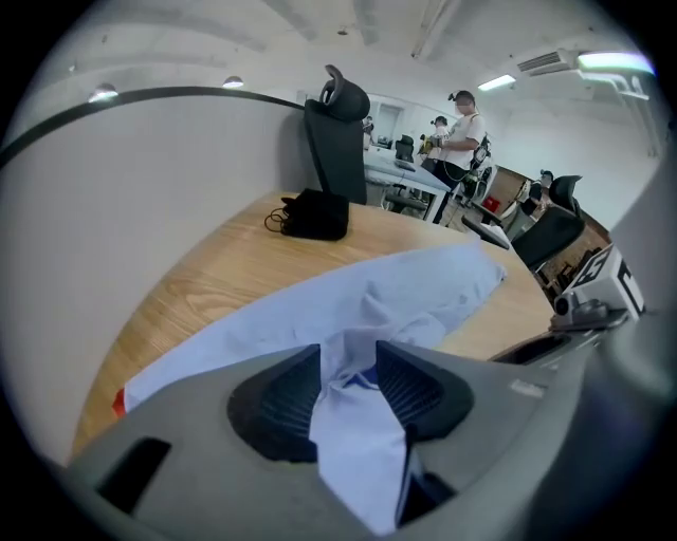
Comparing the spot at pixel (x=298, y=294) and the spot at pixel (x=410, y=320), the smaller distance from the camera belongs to the spot at pixel (x=410, y=320).
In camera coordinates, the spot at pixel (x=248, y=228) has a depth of 26.8 centimeters.
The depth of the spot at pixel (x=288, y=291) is 18.4 centimeters.
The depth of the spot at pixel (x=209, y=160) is 19.2 centimeters.
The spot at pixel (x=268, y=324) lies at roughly 14.7 centimeters from the camera.
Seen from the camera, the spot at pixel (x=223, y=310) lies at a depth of 15.5 centimeters.
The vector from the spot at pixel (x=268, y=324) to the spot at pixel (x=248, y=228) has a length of 20.5 centimeters.
